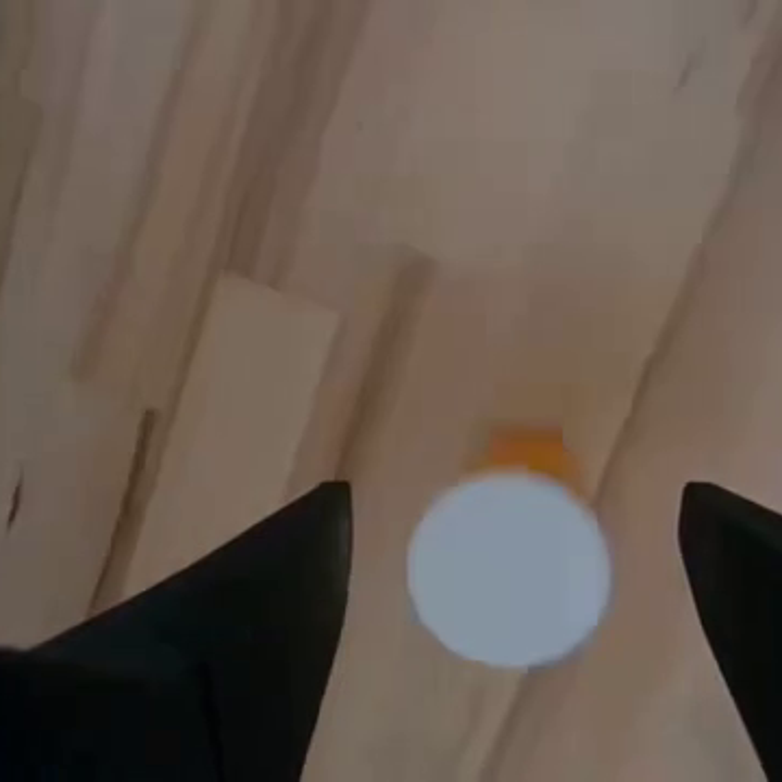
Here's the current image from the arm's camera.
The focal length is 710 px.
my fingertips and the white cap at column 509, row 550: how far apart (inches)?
Around 1.9 in to the white cap at column 509, row 550.

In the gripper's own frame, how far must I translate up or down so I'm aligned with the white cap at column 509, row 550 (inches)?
Go 1.1 in down.

